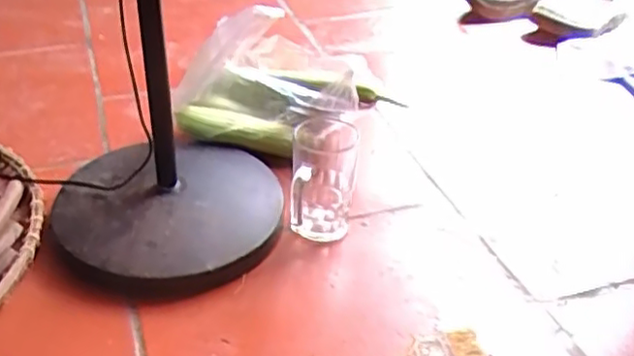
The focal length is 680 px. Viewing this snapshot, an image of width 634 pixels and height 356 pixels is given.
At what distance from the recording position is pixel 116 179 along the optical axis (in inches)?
32.34

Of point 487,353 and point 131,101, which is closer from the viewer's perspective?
point 487,353

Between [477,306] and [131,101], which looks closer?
[477,306]

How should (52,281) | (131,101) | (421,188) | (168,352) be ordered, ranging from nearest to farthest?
(168,352)
(52,281)
(421,188)
(131,101)

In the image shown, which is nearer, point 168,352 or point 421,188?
point 168,352

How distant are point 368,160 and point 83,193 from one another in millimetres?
396

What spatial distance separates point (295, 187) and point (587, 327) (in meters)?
0.34

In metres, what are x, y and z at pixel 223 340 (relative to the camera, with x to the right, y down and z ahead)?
(-0.094, 0.163, 0.676)

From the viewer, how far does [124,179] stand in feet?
2.70

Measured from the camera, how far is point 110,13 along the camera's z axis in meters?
1.36

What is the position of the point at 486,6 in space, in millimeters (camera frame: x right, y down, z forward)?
(363, -369, 1488)

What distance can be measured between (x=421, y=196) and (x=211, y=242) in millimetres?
316

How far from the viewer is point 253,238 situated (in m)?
0.78

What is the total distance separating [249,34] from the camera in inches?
35.50

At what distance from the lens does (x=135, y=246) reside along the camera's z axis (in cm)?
74.1

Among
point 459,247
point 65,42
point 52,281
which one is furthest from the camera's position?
point 65,42

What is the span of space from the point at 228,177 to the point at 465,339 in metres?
0.35

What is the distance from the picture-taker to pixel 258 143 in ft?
3.04

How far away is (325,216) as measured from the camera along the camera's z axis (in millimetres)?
814

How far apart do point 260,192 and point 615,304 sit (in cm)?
41.7

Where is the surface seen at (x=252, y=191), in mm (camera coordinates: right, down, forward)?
(-79, 17, 834)

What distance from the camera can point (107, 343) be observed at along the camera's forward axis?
0.67m

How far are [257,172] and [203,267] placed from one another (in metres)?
0.18
